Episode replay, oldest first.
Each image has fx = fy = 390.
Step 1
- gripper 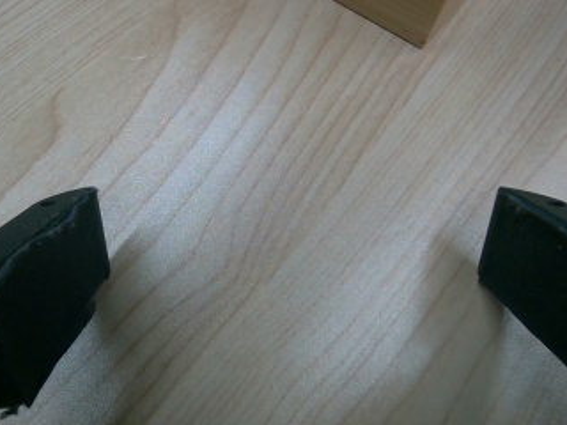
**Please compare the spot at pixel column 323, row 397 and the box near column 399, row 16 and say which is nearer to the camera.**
spot at pixel column 323, row 397

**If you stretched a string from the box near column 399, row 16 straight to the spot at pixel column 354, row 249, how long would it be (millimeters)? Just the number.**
76

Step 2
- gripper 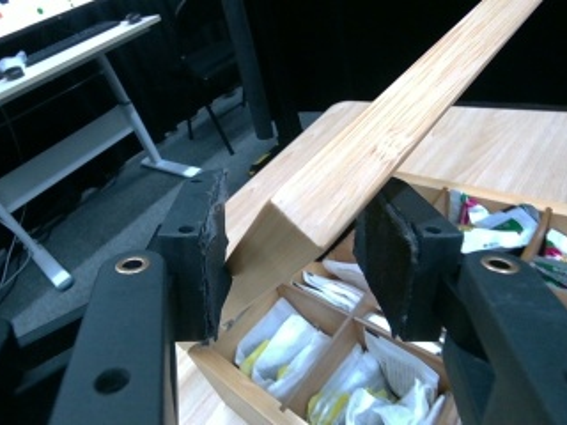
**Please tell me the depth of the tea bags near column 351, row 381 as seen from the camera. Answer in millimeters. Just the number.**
233

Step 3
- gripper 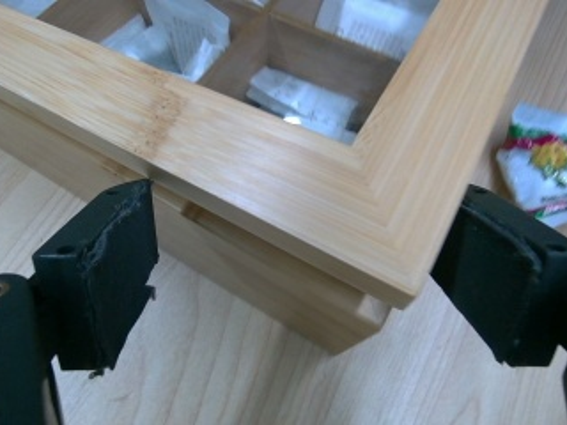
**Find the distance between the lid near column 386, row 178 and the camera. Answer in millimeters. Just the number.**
83

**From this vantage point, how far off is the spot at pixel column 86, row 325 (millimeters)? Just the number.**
68

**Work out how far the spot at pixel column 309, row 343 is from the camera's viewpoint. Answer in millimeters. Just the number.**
162

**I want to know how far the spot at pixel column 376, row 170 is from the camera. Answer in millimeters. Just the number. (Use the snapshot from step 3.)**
84

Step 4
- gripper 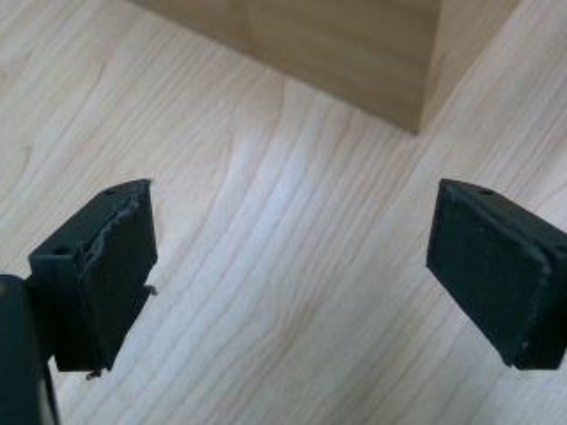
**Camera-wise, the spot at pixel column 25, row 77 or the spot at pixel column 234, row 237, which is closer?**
spot at pixel column 234, row 237

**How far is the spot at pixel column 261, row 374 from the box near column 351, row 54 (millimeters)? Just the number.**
120

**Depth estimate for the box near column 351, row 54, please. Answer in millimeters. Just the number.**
141

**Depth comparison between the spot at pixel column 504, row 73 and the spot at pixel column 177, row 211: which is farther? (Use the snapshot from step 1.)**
spot at pixel column 504, row 73

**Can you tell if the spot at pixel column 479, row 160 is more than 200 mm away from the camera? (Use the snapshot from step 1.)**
no

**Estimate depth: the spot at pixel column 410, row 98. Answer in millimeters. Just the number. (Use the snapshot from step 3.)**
92

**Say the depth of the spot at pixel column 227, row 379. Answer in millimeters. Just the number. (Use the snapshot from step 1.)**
85

